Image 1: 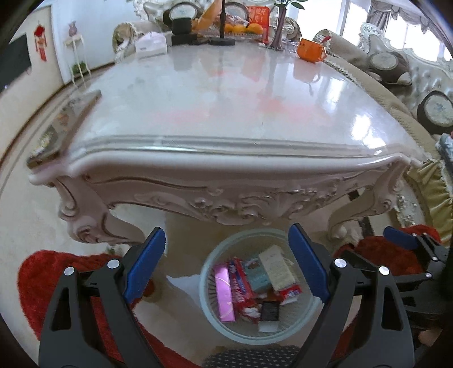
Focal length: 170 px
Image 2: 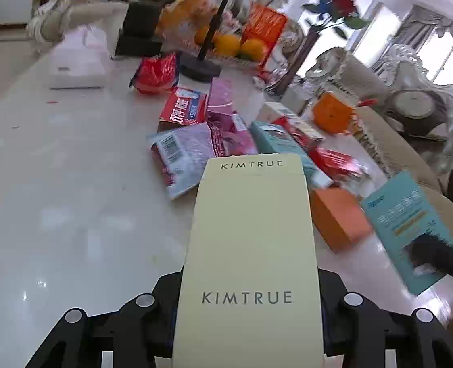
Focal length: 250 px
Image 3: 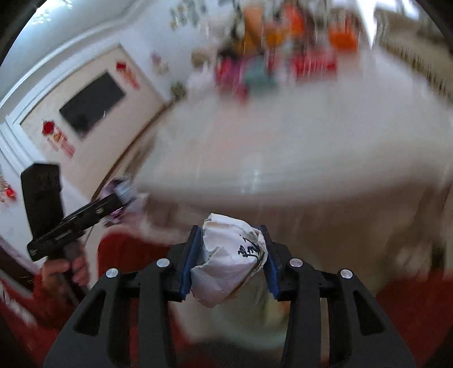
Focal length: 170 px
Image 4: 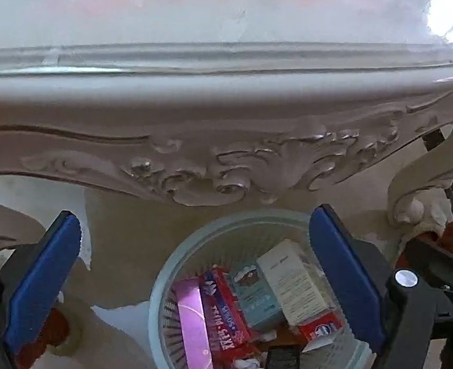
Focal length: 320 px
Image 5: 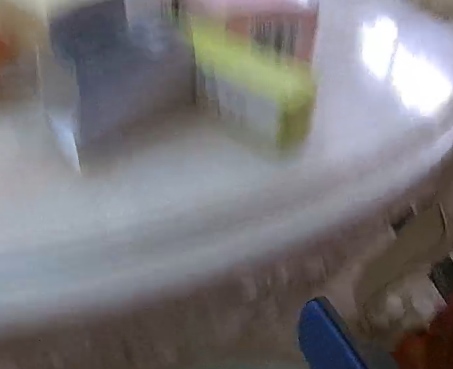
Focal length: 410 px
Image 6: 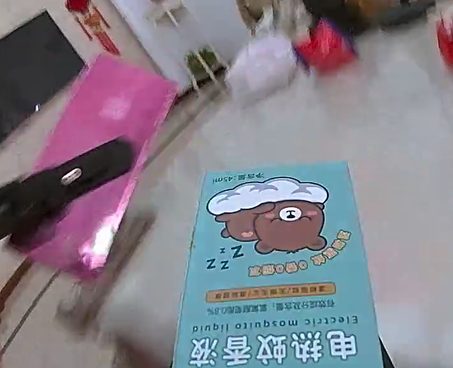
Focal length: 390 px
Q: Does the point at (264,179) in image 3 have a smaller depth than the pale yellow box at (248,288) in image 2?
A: Nope.
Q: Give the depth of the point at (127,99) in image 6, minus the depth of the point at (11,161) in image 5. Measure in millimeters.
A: 51 mm.
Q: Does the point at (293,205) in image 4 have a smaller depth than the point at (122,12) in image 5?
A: Nope.
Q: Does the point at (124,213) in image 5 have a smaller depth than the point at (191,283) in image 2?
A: Nope.
